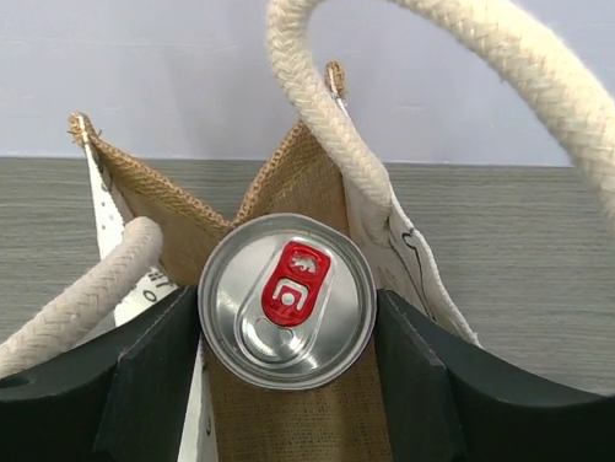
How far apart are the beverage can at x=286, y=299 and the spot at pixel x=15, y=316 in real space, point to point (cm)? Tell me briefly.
About 23.7 centimetres, straight-line.
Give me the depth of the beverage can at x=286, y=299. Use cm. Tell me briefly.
13.8 centimetres or so.
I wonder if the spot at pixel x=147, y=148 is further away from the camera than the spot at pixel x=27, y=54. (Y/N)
Y.
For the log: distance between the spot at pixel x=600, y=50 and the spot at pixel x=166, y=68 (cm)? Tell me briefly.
Around 22.2 centimetres.
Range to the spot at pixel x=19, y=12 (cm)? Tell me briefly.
Estimated at 23.1 centimetres.
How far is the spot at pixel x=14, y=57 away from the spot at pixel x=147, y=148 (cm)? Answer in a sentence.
I get 9.5 centimetres.
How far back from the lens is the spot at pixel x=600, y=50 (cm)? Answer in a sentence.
It's about 24.1 centimetres away.
